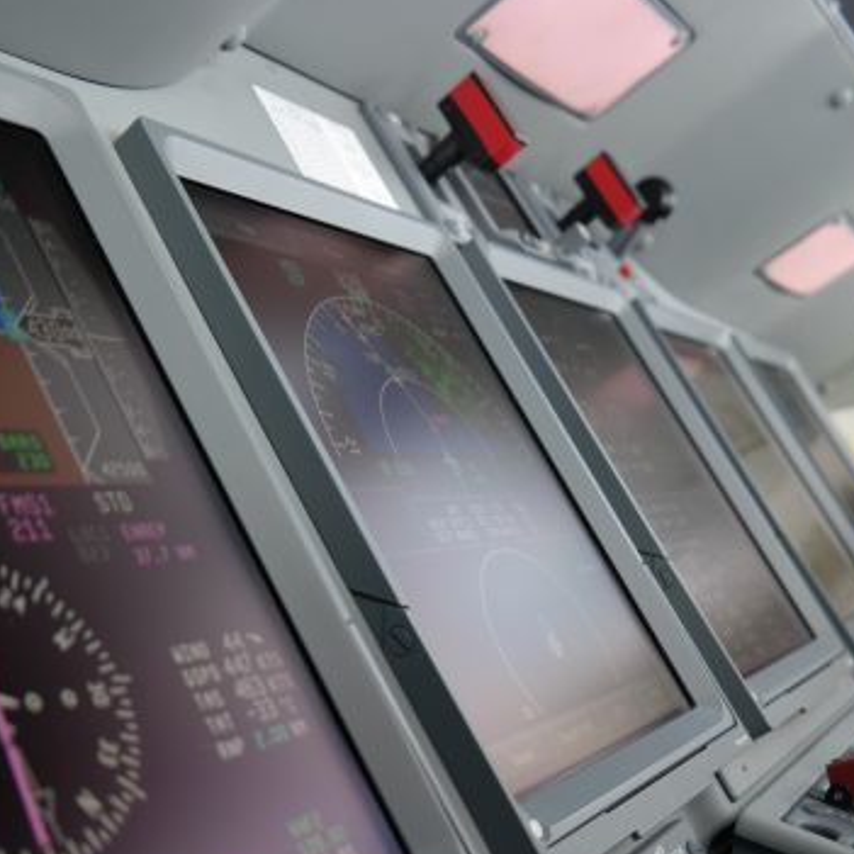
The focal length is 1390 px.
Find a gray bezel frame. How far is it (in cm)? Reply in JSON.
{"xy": [315, 478], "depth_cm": 42.6}
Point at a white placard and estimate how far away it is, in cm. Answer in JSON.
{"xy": [327, 149], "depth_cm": 61.6}
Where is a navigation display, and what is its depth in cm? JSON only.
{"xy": [448, 492], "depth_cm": 50.3}
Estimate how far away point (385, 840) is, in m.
0.391
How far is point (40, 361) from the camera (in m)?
0.388
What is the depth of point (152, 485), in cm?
39.5
